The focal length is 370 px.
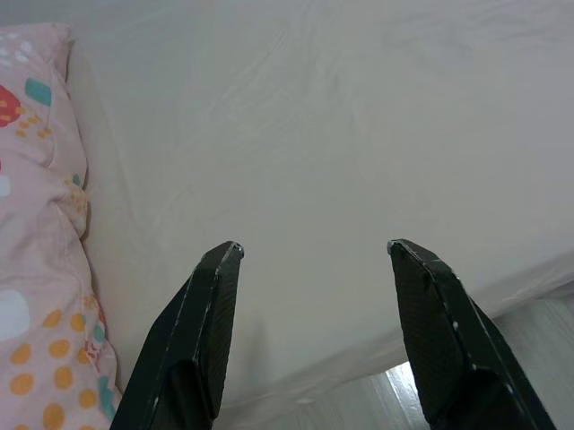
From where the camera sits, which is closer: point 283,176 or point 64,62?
point 283,176

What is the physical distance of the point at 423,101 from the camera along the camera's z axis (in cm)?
40.2

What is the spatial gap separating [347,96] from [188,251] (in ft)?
0.816

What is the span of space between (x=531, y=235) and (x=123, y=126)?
0.467m

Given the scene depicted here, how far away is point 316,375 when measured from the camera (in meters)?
0.337

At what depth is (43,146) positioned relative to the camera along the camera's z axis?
38.9 cm

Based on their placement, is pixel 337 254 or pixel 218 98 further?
pixel 218 98

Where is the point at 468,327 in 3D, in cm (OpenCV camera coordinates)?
(3.5, 2.2, 7.3)

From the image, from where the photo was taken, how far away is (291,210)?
37.6cm

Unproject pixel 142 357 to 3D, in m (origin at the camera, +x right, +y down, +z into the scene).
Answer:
(-0.028, 0.027, 0.070)

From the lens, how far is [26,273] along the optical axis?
290 millimetres

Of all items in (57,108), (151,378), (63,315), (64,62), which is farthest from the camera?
(64,62)

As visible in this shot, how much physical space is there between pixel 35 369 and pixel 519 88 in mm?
507

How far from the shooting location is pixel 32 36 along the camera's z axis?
1.568ft

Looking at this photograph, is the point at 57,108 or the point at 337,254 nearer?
the point at 337,254

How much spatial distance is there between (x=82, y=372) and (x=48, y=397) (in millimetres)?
27

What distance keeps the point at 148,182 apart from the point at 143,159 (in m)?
0.036

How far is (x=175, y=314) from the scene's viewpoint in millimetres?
77

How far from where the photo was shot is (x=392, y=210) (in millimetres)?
356

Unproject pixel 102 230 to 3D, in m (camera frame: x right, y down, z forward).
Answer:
(-0.207, 0.015, 0.407)

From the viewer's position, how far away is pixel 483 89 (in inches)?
15.60

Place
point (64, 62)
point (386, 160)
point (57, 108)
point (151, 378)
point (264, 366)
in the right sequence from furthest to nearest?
point (64, 62)
point (57, 108)
point (386, 160)
point (264, 366)
point (151, 378)

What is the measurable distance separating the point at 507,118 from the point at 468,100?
43 mm
